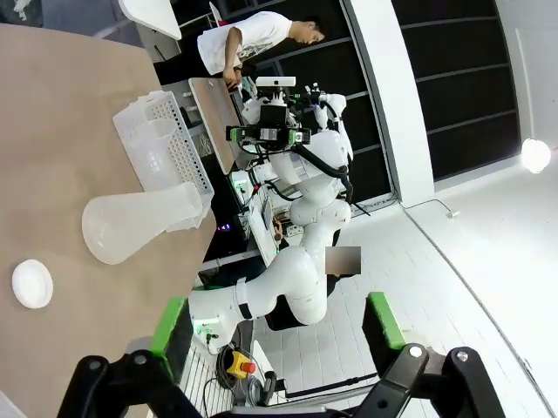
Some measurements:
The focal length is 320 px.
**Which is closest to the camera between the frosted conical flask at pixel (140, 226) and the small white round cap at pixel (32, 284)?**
the small white round cap

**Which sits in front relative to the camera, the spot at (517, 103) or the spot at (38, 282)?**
the spot at (38, 282)

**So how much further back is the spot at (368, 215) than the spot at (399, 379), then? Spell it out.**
four hundred seventy centimetres

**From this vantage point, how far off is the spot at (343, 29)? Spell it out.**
three hundred ninety-six centimetres

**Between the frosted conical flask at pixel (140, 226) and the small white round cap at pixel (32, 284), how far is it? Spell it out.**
seventeen centimetres

